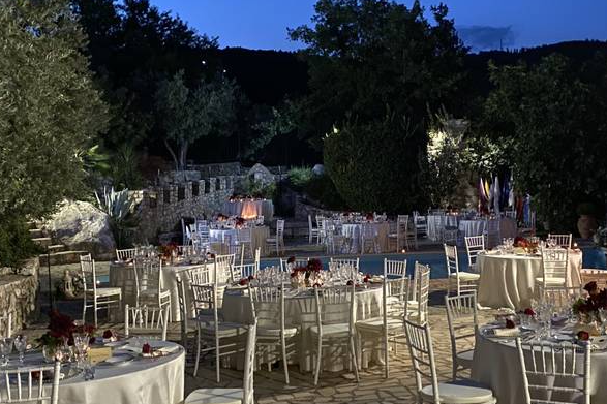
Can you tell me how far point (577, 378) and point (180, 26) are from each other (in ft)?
128

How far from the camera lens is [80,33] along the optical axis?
1226 centimetres

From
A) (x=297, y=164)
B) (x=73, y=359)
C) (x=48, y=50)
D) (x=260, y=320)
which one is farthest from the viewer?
(x=297, y=164)

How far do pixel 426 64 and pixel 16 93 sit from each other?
68.1 feet

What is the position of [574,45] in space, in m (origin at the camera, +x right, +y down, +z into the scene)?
(16.12, -9.30, 43.90)

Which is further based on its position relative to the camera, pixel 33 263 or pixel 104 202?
pixel 104 202

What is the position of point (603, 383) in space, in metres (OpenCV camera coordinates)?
(1.77, 1.07, 4.29)

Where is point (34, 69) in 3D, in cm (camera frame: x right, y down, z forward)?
(-341, -168, 989)

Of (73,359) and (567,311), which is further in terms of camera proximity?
(567,311)

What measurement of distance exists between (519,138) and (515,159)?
604 millimetres

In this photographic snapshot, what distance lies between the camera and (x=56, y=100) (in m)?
10.4

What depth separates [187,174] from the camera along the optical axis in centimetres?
3371

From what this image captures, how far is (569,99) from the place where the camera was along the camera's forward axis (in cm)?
1901

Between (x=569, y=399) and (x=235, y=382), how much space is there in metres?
3.81

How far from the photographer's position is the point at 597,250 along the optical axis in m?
16.4

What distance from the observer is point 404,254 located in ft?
57.2

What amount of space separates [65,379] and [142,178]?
871 inches

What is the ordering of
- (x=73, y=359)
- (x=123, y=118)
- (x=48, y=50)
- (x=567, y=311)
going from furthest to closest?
(x=123, y=118), (x=48, y=50), (x=567, y=311), (x=73, y=359)

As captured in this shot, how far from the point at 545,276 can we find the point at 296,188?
2387 cm

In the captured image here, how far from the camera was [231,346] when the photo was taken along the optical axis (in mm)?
8023

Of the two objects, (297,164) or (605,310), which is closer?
(605,310)

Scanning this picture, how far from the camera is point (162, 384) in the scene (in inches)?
188

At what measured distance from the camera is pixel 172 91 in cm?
3602
